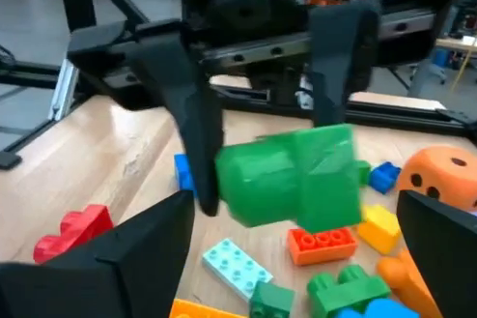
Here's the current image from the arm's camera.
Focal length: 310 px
Which way is the orange block at column 327, row 245 from the fingertips, left or right, and how far, in centimeters?
It's 5 cm right.
Distance from the end of the fingers to the green block at column 271, row 299, please. In centimeters, please.
I estimate 16 cm.
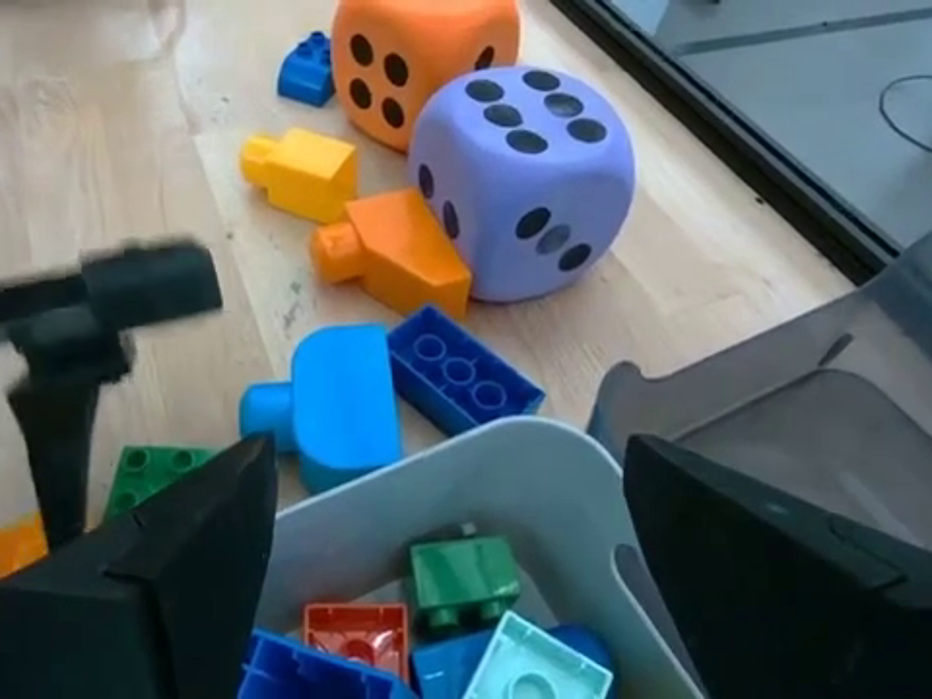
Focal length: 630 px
Which way is the green block at column 466, row 589 from the fingertips, left or right, and how far, in centimeters?
It's 1 cm right.
Distance from the end of the fingers to the blue block at column 455, row 379, please. In centimeters, please.
I estimate 15 cm.
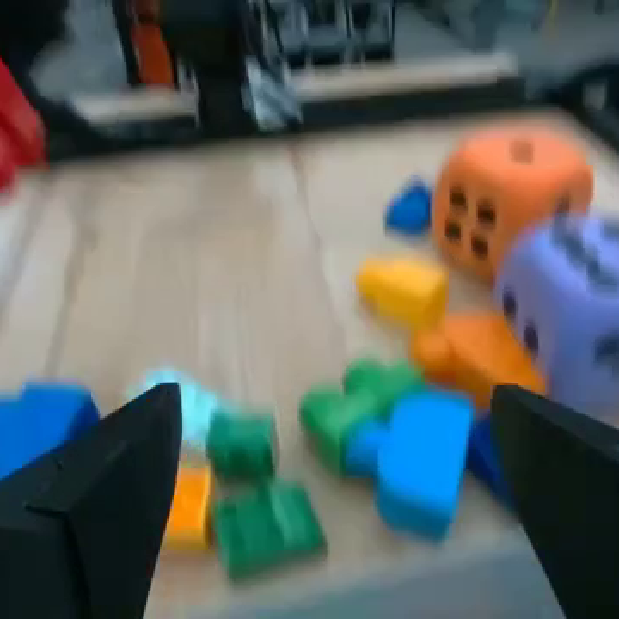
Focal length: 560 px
Which way is the blue block at column 423, row 454 from the fingertips, left or right, and how far, in centimeters?
It's 5 cm right.
Distance from the end of the fingers to the orange die at column 514, row 181, please. In centimeters, please.
I estimate 29 cm.
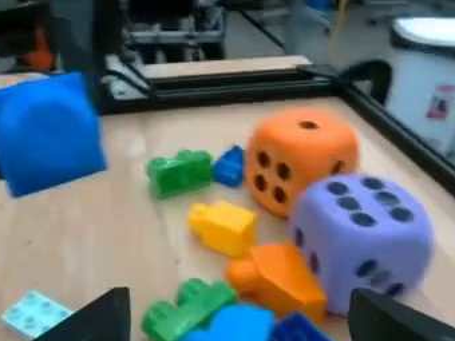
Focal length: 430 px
Which way is the blue block at column 36, row 114 from the fingertips, left or right, and how far, in centimeters?
It's 5 cm left.
Distance from the end of the fingers to the green block at column 179, row 174, please. In centimeters, please.
I estimate 34 cm.
